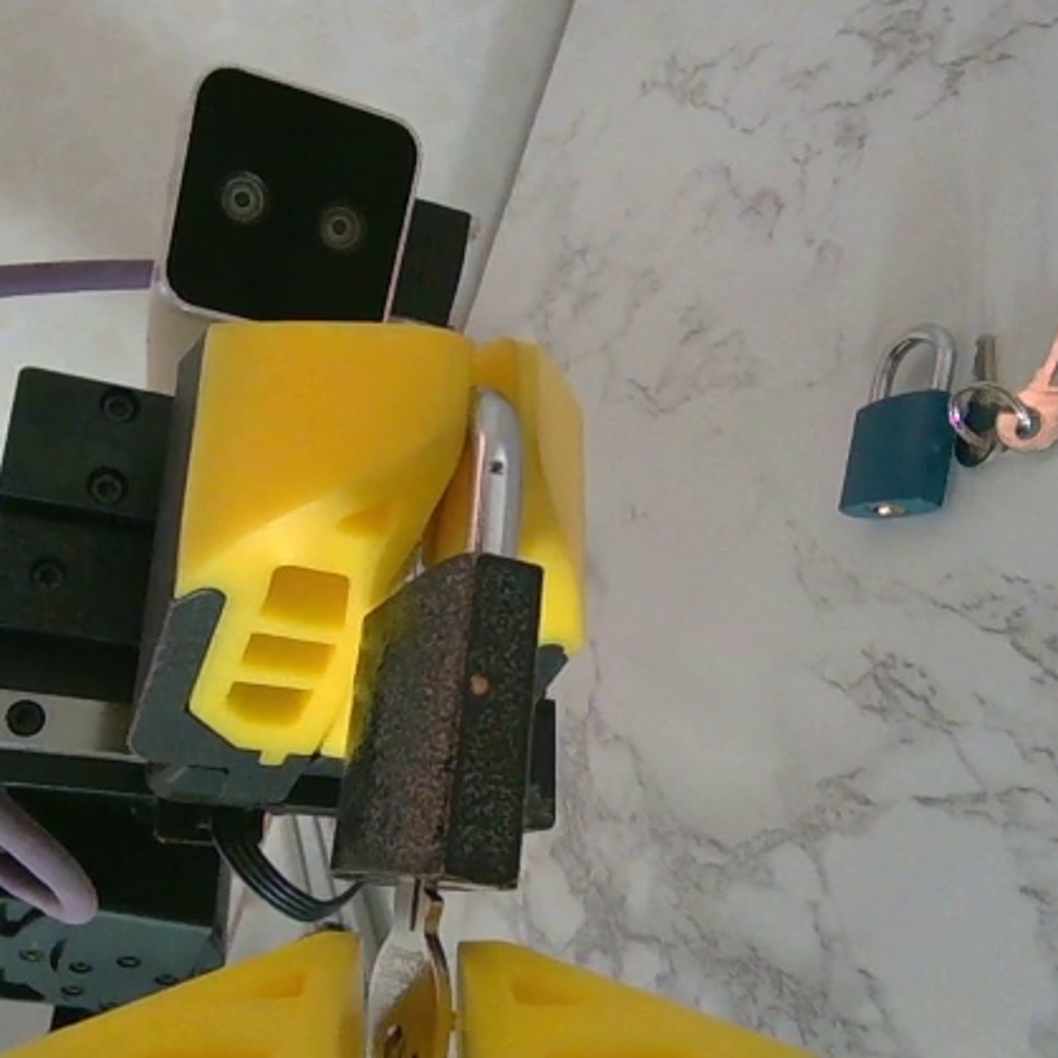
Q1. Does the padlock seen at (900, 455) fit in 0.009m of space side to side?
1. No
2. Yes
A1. 1

